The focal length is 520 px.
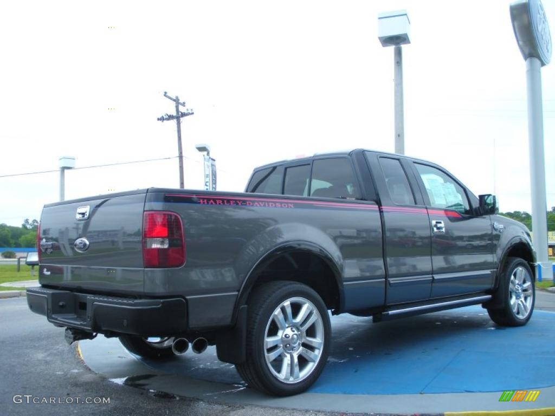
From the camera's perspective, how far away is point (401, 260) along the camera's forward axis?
486 cm

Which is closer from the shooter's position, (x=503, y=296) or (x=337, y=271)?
(x=337, y=271)

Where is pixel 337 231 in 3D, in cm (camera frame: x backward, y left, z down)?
(-430, -50, 20)

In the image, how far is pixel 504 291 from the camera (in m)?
6.30

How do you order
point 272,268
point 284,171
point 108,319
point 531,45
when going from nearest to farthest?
1. point 108,319
2. point 272,268
3. point 284,171
4. point 531,45

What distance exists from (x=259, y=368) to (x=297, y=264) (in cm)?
99

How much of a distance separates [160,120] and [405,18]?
16956mm

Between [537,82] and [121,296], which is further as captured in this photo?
[537,82]

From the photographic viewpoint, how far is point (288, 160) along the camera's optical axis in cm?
580

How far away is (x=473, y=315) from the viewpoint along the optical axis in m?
7.61

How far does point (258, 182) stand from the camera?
242 inches

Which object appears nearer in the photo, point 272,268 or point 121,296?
point 121,296

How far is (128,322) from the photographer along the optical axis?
326 centimetres

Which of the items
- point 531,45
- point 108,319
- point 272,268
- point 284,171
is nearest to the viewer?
point 108,319

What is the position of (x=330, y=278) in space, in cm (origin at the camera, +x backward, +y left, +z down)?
(-441, -45, 61)

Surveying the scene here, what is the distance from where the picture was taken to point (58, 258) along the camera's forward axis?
4.25 meters

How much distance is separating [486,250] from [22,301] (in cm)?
971

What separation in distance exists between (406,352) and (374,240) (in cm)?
140

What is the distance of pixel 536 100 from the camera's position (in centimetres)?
1530

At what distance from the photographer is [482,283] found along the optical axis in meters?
5.96

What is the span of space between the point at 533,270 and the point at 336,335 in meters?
2.93

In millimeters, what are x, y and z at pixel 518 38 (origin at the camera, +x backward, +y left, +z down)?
(-15273, -7150, -5032)

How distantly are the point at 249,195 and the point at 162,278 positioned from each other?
877 millimetres
